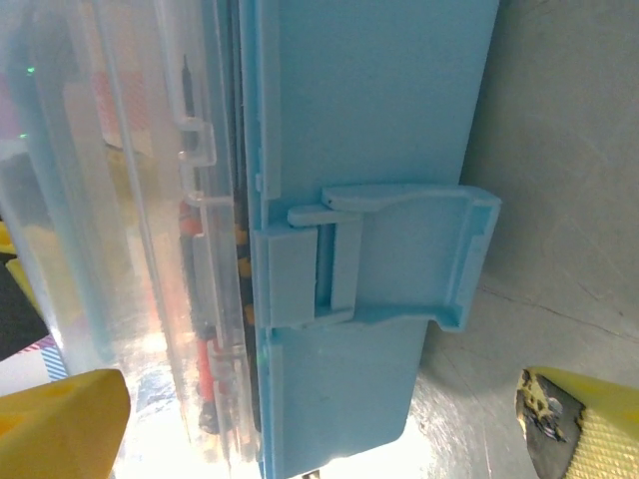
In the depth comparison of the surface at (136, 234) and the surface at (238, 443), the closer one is the surface at (136, 234).
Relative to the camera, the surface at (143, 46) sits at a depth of 8.1cm.
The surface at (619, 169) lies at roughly 9.5cm from the camera.
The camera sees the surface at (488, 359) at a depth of 14.8cm.
